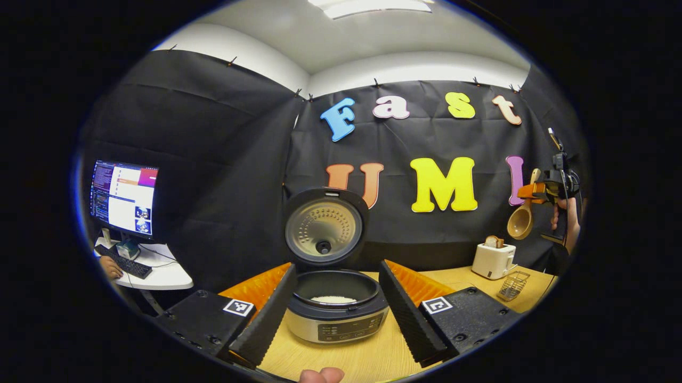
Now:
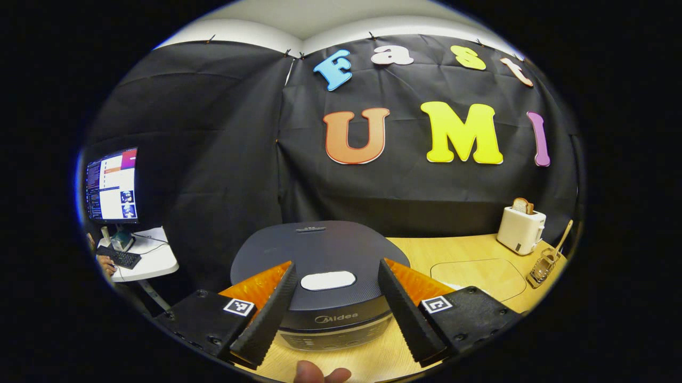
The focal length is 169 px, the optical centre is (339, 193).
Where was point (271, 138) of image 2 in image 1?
[278, 180]
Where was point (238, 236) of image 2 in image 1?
[241, 266]
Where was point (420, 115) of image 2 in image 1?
[409, 171]
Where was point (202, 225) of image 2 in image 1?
[208, 251]
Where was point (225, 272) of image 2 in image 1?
hidden
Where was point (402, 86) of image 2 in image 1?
[396, 142]
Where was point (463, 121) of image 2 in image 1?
[445, 175]
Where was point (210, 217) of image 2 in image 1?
[217, 245]
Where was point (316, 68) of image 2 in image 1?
[323, 115]
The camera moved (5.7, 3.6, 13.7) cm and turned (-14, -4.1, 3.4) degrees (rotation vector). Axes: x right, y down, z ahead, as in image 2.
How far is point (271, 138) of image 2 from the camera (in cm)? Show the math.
Match in image 1: (278, 180)
Lens distortion: too large to triangulate
Depth by eye ≈ 87.2 cm
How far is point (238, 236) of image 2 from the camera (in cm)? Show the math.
Match in image 1: (241, 266)
Lens distortion: too large to triangulate
Depth by eye ≈ 75.5 cm
